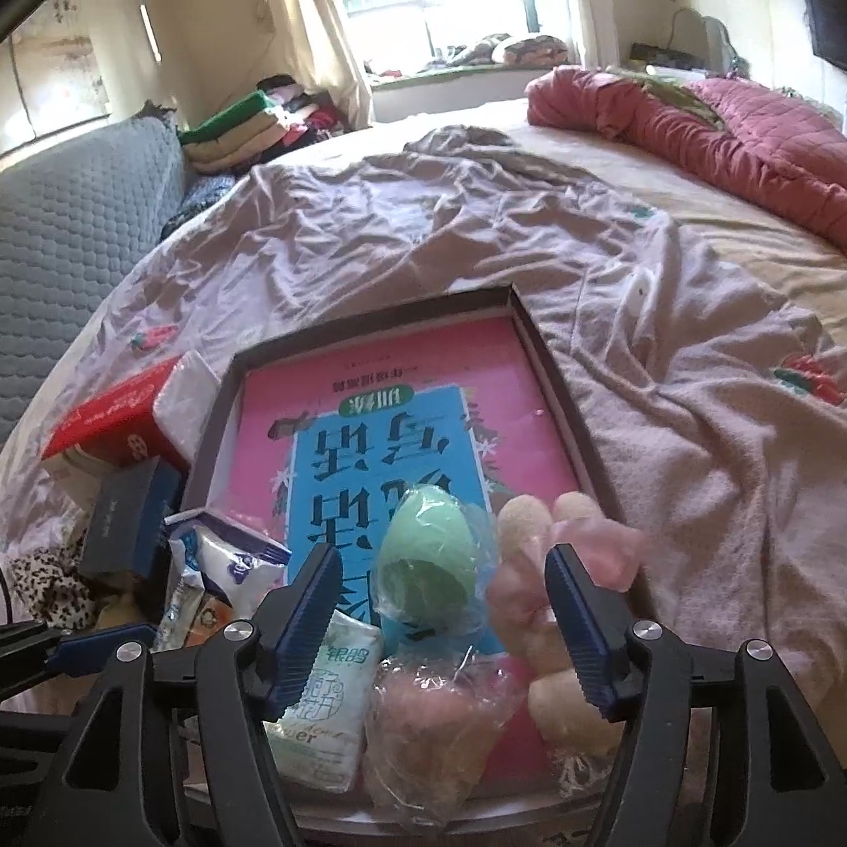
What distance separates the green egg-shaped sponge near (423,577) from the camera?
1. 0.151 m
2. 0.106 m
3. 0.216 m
1
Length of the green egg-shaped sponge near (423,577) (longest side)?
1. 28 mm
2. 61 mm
2
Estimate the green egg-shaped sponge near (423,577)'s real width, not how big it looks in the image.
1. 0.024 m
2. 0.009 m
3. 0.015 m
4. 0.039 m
4
